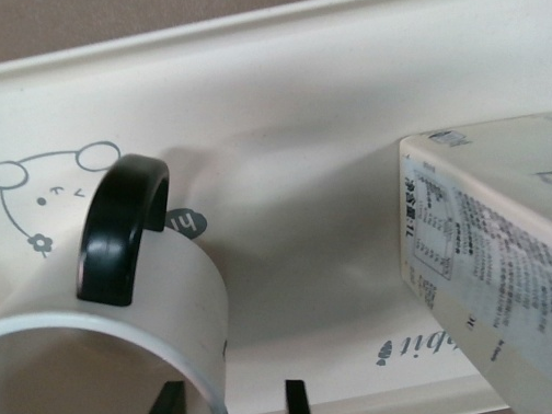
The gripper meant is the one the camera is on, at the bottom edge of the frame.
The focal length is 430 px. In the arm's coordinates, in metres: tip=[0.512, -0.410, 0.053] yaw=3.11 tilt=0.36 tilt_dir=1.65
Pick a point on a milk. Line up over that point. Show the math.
Milk: at (521, 305)
Spot straight below the gripper: (235, 405)
Error right in the image: about 0.090 m
Error up in the image: about 0.052 m
Image right, in the arm's axes = (cos(yaw), sin(yaw)) = (cos(3.11), sin(3.11)) = (-1.000, 0.032)
Image up, in the arm's axes = (-sin(yaw), cos(yaw)) = (-0.032, -1.000)
Move = error right * image right + error up * image up = 0.090 * (-1.000, 0.032) + 0.052 * (-0.032, -1.000) = (-0.092, -0.049) m
Goal = tip + move = (0.512, -0.410) + (-0.092, -0.049) = (0.420, -0.459) m
Length of the move = sqrt((-0.092)^2 + (-0.049)^2) = 0.104 m
Already lined up (within 0.02 m)? 0.104 >= 0.02, so no
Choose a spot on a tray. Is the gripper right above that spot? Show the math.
Tray: at (291, 119)
Spot straight below the gripper: (235, 405)
Error right in the image: about 0.028 m
Error up in the image: about 0.096 m
Image right, in the arm's axes = (cos(yaw), sin(yaw)) = (cos(3.11), sin(3.11)) = (-1.000, 0.032)
Image up, in the arm's axes = (-sin(yaw), cos(yaw)) = (-0.032, -1.000)
Move = error right * image right + error up * image up = 0.028 * (-1.000, 0.032) + 0.096 * (-0.032, -1.000) = (-0.031, -0.095) m
Goal = tip + move = (0.512, -0.410) + (-0.031, -0.095) = (0.481, -0.505) m
Length of the move = sqrt((-0.031)^2 + (-0.095)^2) = 0.100 m
Lined up (within 0.02 m)? 0.100 >= 0.02, so no
